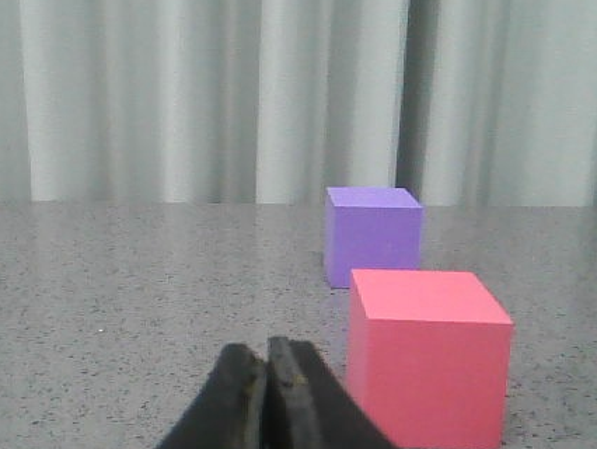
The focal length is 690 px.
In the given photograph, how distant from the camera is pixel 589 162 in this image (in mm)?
716

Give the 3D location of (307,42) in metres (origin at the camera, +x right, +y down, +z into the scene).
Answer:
(0.008, -0.175, 0.672)

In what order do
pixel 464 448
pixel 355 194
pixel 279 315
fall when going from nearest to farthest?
pixel 464 448
pixel 279 315
pixel 355 194

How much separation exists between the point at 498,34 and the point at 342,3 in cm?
15.8

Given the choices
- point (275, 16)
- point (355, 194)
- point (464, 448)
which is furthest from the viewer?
point (275, 16)

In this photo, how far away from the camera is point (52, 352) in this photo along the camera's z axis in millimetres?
376

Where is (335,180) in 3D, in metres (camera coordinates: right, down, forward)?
(0.039, -0.046, 0.722)

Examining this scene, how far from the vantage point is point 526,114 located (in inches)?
28.25

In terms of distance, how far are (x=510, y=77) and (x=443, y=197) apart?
0.442 ft

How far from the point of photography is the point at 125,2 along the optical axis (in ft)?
2.178

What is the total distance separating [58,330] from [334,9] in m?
0.419

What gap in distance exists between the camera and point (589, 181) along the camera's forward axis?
72.4cm

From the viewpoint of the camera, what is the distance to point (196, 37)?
66.3 centimetres

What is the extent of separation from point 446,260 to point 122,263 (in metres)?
0.254

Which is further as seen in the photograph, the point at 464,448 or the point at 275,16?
the point at 275,16

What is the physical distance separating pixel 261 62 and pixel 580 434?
1.490 feet

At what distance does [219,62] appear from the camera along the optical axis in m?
0.687

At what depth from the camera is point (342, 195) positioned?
0.498 m

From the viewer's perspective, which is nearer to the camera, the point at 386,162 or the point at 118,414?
the point at 118,414

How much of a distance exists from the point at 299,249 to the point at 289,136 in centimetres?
16.3

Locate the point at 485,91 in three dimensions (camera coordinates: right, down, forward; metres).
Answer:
(0.187, -0.133, 0.709)

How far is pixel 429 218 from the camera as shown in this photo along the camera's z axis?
2.236ft
